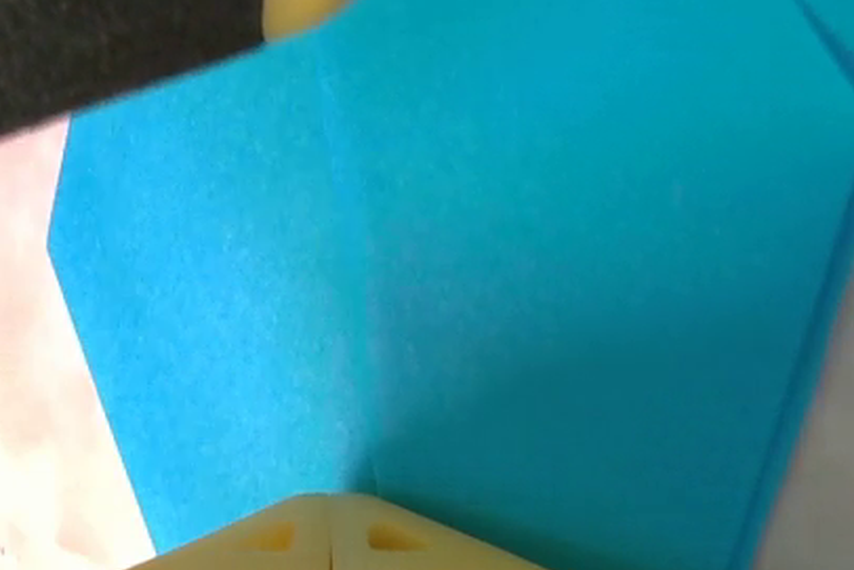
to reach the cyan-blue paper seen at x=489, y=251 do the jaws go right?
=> Yep
